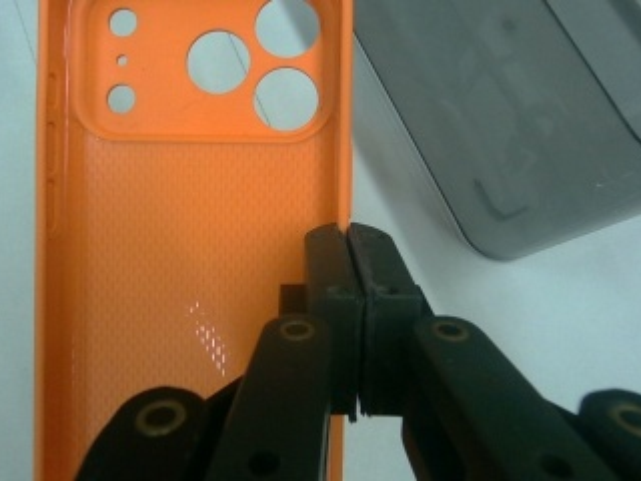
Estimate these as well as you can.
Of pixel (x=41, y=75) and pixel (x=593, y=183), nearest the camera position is pixel (x=41, y=75).
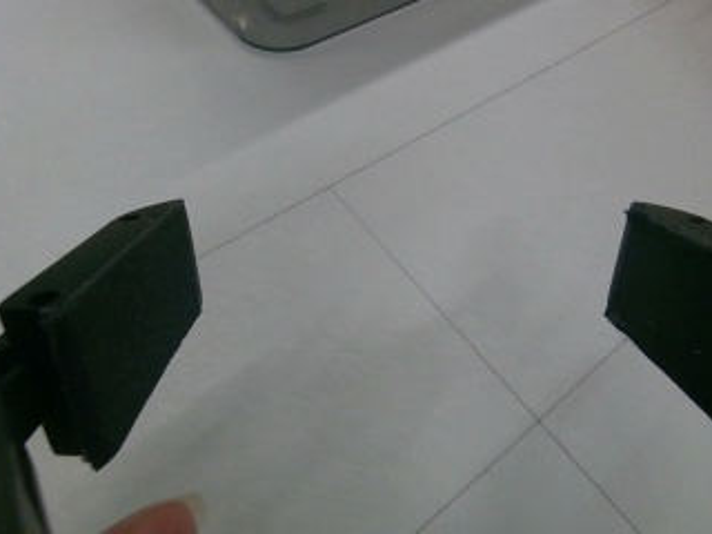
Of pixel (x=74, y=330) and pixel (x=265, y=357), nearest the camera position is pixel (x=74, y=330).
